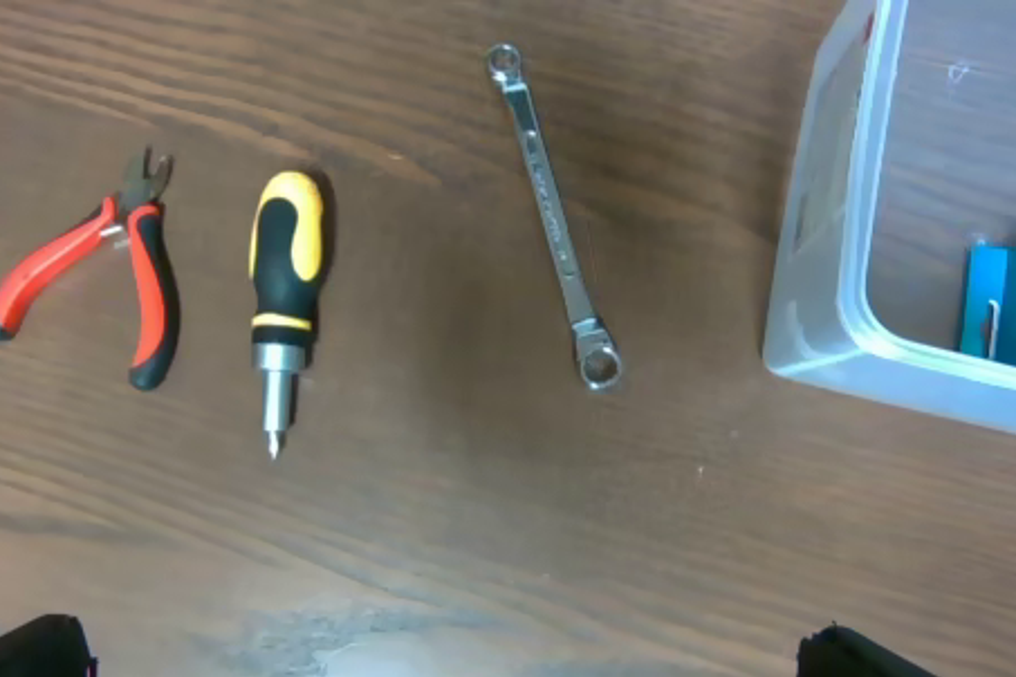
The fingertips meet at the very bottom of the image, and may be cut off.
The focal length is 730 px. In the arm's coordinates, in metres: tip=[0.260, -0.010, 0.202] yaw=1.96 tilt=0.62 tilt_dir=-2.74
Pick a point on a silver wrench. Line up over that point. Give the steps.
Silver wrench: pixel (555, 220)
Going straight down, the gripper lands at: (447, 569)
Offset right in the picture: about 0.046 m
Offset up in the picture: about 0.151 m
Picture right, in the arm's axes = (cos(yaw), sin(yaw)) = (cos(1.96), sin(1.96)) = (-0.379, 0.925)
Picture up, in the arm's axes = (-sin(yaw), cos(yaw)) = (-0.925, -0.379)
Move = offset right * picture right + offset up * picture up = 0.046 * (-0.379, 0.925) + 0.151 * (-0.925, -0.379) = (-0.157, -0.015) m
New position = tip + move = (0.260, -0.010) + (-0.157, -0.015) = (0.103, -0.025) m
Length of the move = sqrt((-0.157)^2 + (-0.015)^2) = 0.158 m
Lined up before moving (within 0.02 m)? 0.158 >= 0.02, so no
